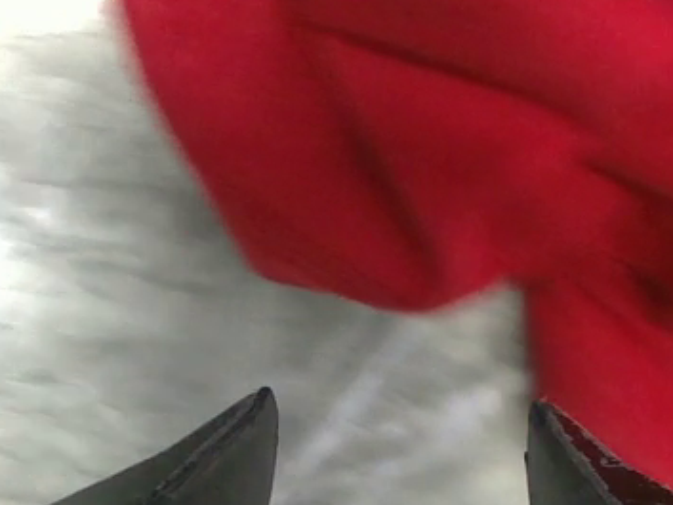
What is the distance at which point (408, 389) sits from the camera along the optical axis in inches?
6.78

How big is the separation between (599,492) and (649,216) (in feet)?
0.231

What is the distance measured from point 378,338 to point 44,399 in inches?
2.70

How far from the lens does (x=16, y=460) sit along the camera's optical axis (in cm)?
15.0

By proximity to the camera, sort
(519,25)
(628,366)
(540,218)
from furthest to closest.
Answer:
(628,366) > (540,218) > (519,25)

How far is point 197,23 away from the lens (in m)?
0.128

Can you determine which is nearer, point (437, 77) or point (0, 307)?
point (437, 77)

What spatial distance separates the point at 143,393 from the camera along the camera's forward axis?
0.155 metres

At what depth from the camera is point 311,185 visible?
131mm

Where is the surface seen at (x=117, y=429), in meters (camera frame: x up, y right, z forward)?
(-0.036, -0.044, 0.155)

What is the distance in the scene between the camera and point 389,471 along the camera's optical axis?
0.176m

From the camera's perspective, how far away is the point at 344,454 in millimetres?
171

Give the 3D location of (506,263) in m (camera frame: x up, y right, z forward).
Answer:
(-0.002, 0.032, 0.137)

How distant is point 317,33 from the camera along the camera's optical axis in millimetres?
119

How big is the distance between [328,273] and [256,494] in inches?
1.66

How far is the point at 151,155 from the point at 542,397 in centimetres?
10.3

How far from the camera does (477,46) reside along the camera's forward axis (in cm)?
10.9

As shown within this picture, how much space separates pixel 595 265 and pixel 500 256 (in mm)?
34

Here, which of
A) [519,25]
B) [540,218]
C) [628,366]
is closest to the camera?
[519,25]

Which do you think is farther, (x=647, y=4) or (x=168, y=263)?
(x=168, y=263)

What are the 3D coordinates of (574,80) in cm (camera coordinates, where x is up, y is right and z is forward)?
(2.6, 3.7, 11.4)
